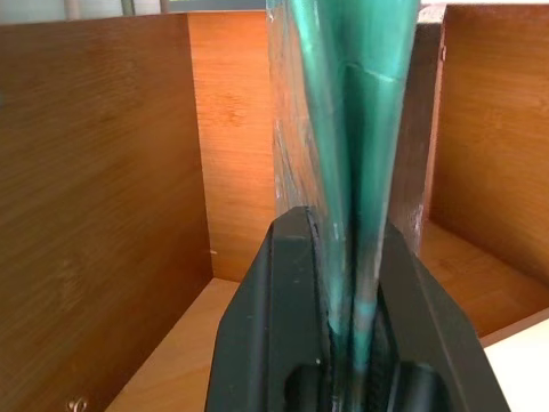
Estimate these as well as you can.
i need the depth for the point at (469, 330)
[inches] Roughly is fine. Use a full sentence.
The camera sees the point at (469, 330) at a depth of 3 inches.
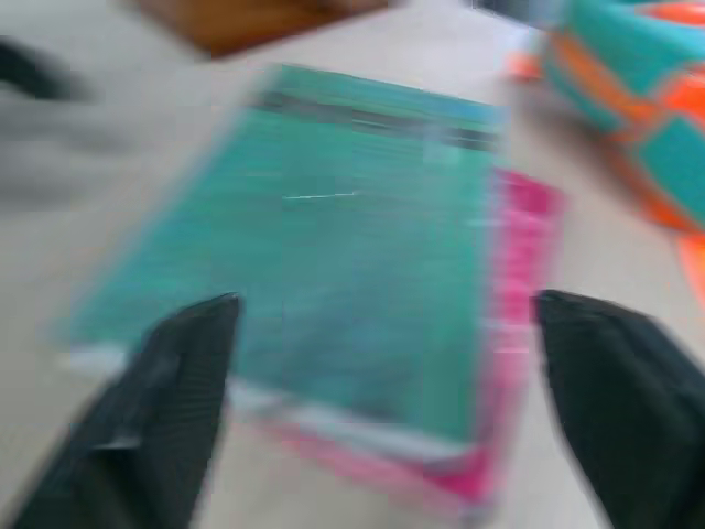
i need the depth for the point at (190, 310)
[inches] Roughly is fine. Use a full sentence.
The camera sees the point at (190, 310) at a depth of 3 inches.
